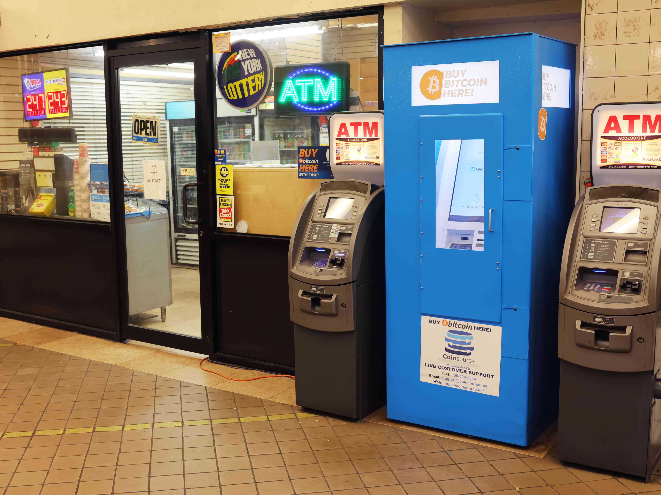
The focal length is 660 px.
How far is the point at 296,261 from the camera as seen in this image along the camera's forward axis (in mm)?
3964

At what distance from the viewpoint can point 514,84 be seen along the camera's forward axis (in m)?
3.33

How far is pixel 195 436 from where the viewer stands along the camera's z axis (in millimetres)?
3813

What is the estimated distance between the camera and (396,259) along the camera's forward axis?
3.79 meters

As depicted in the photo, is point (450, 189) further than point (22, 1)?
No

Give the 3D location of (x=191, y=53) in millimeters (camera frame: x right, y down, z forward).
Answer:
(-1054, -1469, 4972)

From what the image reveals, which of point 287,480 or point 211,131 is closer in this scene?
point 287,480

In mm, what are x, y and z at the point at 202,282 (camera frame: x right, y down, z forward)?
(-1000, 274, 5124)

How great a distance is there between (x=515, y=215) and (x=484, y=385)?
0.95 m

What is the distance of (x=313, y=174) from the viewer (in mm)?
4446

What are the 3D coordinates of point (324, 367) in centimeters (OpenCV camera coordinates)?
(-4, 72, 396)

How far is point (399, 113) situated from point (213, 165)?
181 centimetres

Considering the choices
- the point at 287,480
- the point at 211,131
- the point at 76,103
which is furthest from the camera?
the point at 76,103

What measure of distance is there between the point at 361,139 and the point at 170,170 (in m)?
1.99

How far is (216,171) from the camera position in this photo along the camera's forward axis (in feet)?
16.3

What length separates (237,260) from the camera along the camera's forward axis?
496 cm

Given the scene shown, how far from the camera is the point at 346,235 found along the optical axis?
3.83m

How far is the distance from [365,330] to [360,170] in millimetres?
976

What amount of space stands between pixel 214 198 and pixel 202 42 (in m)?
1.16

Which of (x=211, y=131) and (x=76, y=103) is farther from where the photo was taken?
(x=76, y=103)

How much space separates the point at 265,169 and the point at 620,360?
2.69 metres

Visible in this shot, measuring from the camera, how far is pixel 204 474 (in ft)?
11.0

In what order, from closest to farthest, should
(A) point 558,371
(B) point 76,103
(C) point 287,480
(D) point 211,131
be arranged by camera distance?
1. (C) point 287,480
2. (A) point 558,371
3. (D) point 211,131
4. (B) point 76,103
